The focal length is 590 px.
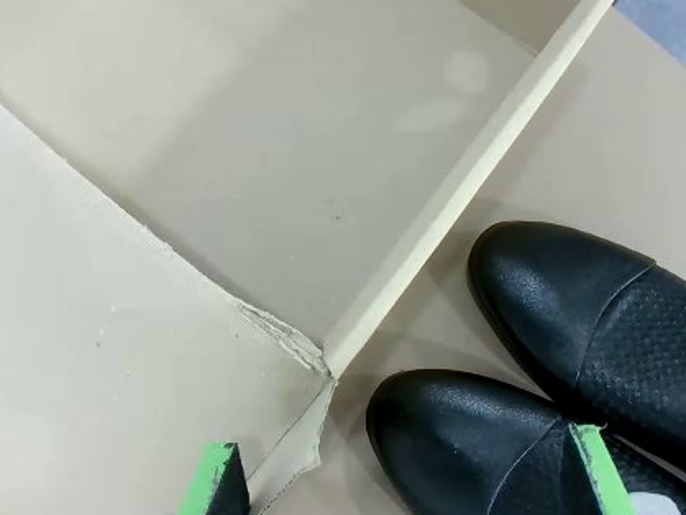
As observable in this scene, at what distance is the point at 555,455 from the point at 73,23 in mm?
331

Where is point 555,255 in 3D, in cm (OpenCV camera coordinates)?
(9.5, -0.1, 25.6)

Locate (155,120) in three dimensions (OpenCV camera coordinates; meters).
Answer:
(-0.097, -0.070, 0.291)

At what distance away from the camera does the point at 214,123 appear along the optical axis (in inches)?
11.53

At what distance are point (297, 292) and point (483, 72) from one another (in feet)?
0.51

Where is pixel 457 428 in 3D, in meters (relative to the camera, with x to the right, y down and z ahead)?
(0.047, 0.071, 0.237)

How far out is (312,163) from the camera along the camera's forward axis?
0.29m

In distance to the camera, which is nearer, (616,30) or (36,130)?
(36,130)

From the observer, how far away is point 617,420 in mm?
236

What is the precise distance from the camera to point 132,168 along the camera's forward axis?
28.6cm

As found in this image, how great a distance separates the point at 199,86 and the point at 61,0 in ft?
0.36

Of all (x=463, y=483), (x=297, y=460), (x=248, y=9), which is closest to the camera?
(x=297, y=460)

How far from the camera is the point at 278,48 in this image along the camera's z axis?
30.2 centimetres

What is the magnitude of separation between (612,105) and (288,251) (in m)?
0.20

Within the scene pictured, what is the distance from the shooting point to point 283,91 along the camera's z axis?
0.30 m

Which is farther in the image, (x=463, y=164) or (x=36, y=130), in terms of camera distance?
(x=36, y=130)

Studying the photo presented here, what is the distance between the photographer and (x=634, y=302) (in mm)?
244

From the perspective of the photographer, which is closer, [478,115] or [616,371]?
[616,371]

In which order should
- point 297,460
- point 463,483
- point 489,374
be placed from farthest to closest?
point 489,374 → point 463,483 → point 297,460

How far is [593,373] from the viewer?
0.788ft

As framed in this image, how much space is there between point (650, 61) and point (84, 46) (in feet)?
1.10

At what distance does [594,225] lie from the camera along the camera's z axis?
0.982ft

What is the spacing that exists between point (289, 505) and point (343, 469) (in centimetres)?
3.1
